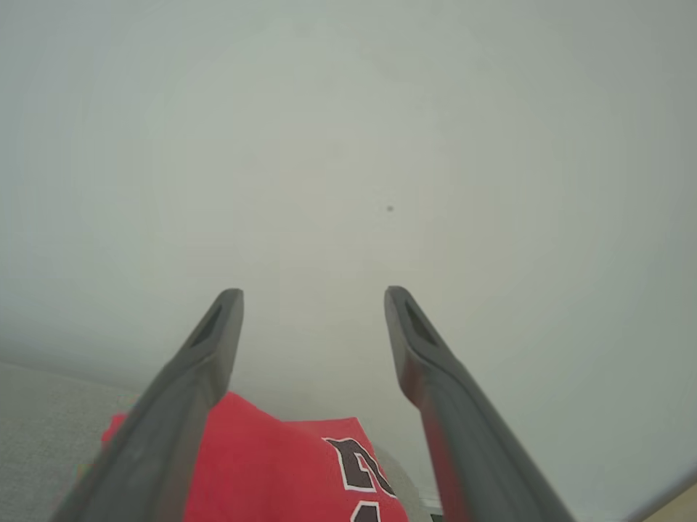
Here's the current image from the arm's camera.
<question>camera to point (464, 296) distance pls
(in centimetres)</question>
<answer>Roughly 49.3 cm.</answer>
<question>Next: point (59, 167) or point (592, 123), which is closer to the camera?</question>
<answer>Point (59, 167).</answer>
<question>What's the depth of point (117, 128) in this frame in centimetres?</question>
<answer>Roughly 31.4 cm.</answer>
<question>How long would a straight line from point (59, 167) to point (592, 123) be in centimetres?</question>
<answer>Roughly 56.4 cm.</answer>
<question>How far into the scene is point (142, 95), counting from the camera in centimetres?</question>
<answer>Roughly 30.6 cm.</answer>
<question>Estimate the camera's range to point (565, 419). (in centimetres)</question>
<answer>Roughly 59.7 cm.</answer>
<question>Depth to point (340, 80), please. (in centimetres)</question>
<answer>Roughly 33.9 cm.</answer>
